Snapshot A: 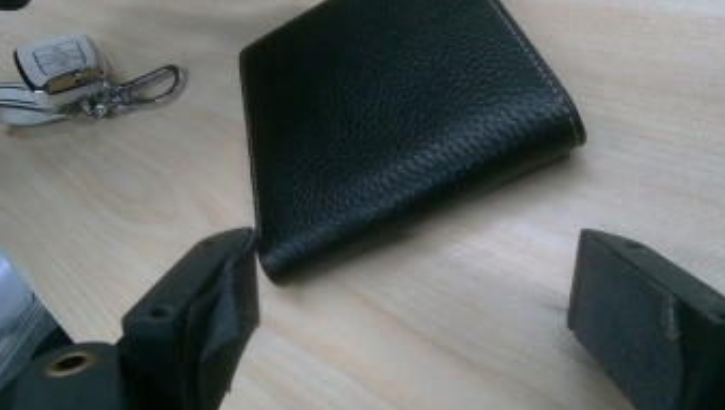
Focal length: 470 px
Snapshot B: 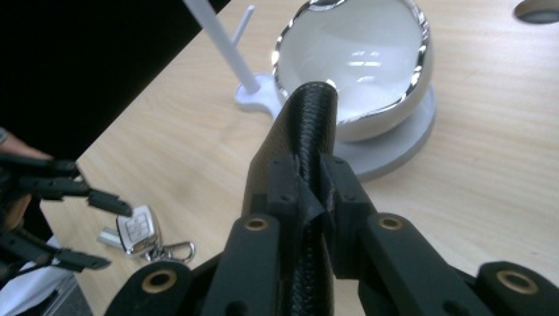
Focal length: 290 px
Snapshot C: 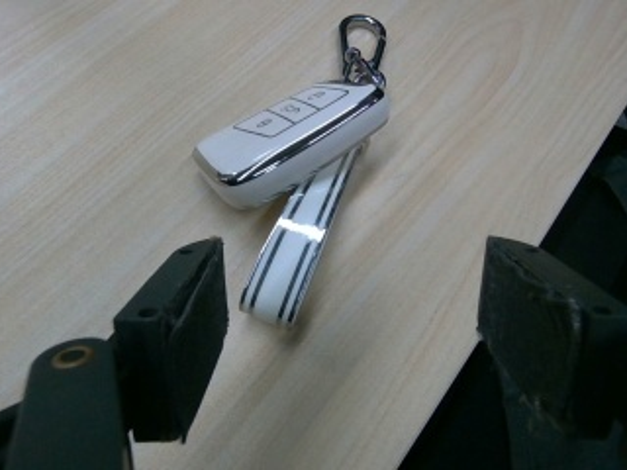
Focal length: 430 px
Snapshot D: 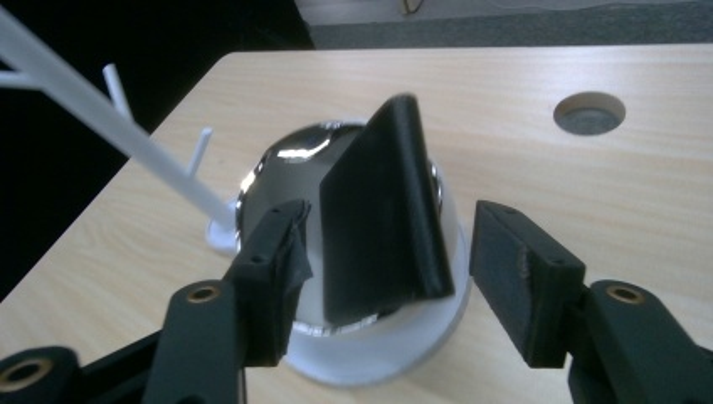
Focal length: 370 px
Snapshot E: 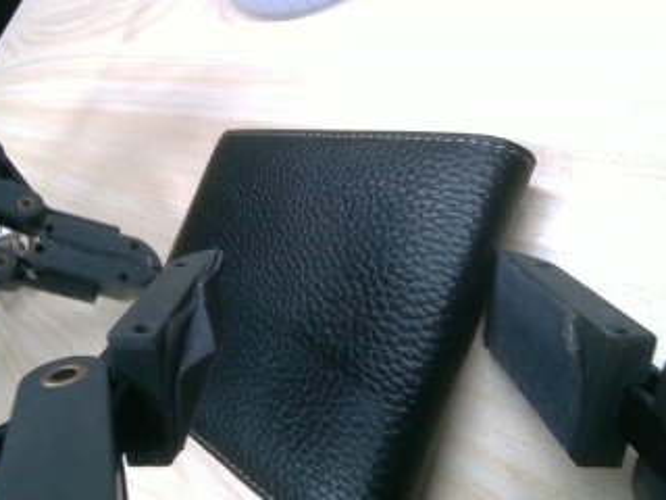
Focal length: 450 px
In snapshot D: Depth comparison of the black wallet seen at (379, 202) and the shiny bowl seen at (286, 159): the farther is the shiny bowl.
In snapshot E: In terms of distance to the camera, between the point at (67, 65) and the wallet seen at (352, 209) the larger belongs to the point at (67, 65).
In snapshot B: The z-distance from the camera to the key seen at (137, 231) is 31.8 cm.
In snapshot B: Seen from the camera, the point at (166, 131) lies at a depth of 44.9 cm.
